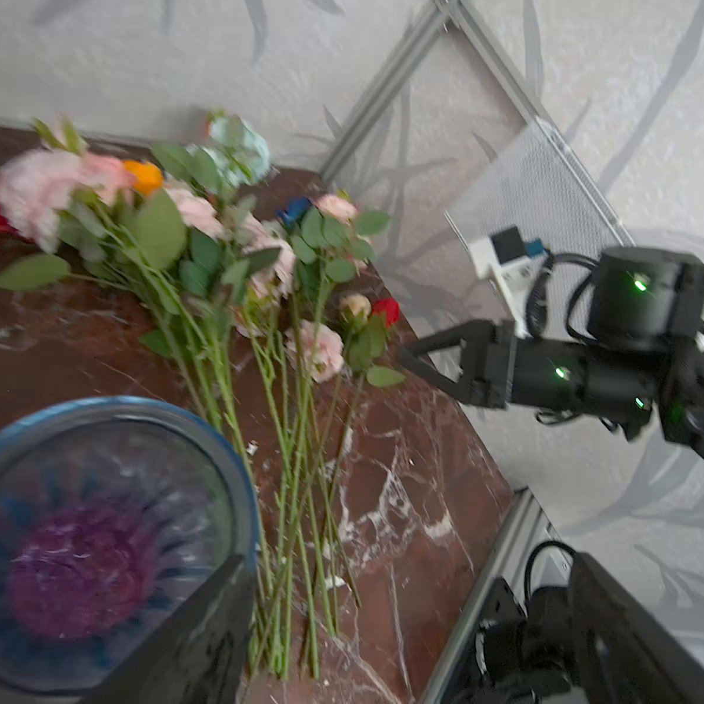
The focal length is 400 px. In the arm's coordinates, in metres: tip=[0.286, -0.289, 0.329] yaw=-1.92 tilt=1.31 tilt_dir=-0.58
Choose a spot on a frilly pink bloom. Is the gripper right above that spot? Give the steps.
Frilly pink bloom: pixel (319, 344)
Where the gripper would land: (89, 696)
Offset right in the picture ~ 0.091 m
Offset up in the picture ~ 0.327 m
Picture right, in the arm's axes = (cos(yaw), sin(yaw)) = (cos(-1.92), sin(-1.92)) = (-0.342, -0.940)
Picture up, in the arm's axes = (-sin(yaw), cos(yaw)) = (0.940, -0.342)
Move = offset right * picture right + offset up * picture up = 0.091 * (-0.342, -0.940) + 0.327 * (0.940, -0.342) = (0.276, -0.197) m
Goal = tip + move = (0.286, -0.289) + (0.276, -0.197) = (0.562, -0.486) m
Distance to move = sqrt(0.276**2 + (-0.197)**2) = 0.339 m
Lined up (within 0.02 m)? 0.339 >= 0.02, so no
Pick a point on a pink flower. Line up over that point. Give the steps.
Pink flower: pixel (197, 212)
Where the gripper would land: (89, 696)
Offset right in the picture ~ -0.092 m (as if seen from straight overhead; perspective puts the point's pixel right of the landing spot)
Offset up in the picture ~ 0.346 m
Picture right, in the arm's axes = (cos(yaw), sin(yaw)) = (cos(-1.92), sin(-1.92)) = (-0.342, -0.940)
Picture up, in the arm's axes = (-sin(yaw), cos(yaw)) = (0.940, -0.342)
Move = offset right * picture right + offset up * picture up = -0.092 * (-0.342, -0.940) + 0.346 * (0.940, -0.342) = (0.357, -0.032) m
Goal = tip + move = (0.286, -0.289) + (0.357, -0.032) = (0.643, -0.321) m
Distance to move = sqrt(0.357**2 + (-0.032)**2) = 0.358 m
Lined up already (within 0.02 m)? 0.358 >= 0.02, so no
